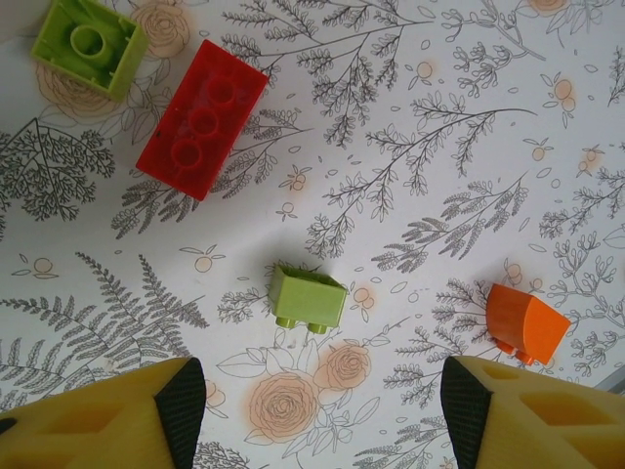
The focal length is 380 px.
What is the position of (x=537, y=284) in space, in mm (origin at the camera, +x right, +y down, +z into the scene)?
(141, 32, 241)

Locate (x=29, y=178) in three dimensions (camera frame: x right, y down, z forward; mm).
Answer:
(-132, -26, 174)

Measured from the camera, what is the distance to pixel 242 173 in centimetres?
19.5

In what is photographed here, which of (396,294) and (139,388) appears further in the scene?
(396,294)

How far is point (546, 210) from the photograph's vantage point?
23.7 cm

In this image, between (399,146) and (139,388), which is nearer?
(139,388)

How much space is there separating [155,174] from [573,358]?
280 millimetres

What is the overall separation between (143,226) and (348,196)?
106 mm

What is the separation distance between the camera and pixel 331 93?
0.201 m

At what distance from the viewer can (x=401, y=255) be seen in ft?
0.716

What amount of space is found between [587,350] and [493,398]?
9.65 inches

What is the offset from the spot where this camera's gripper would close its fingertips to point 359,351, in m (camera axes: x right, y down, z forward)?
(0.023, 0.032, 0.124)

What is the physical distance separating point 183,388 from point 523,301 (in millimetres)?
190

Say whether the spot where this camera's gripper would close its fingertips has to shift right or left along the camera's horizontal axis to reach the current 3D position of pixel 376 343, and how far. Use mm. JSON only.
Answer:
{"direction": "right", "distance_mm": 33}

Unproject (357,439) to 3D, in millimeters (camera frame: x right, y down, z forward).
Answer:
(25, 120, 223)

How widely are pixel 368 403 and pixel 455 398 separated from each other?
0.491 ft

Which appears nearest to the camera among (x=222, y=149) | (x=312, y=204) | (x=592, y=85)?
(x=222, y=149)

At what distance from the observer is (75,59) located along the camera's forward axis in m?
0.157

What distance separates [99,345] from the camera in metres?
0.187

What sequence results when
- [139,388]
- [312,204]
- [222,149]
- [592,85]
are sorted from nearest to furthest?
[139,388] → [222,149] → [312,204] → [592,85]

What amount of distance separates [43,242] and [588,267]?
0.317m

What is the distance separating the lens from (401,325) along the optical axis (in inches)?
8.75

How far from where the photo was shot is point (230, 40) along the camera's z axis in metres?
0.188

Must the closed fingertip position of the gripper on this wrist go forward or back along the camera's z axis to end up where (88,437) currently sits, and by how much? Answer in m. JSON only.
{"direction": "back", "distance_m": 0.035}

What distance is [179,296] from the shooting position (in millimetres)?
193

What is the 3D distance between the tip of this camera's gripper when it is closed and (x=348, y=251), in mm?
121

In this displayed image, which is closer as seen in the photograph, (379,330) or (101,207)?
(101,207)
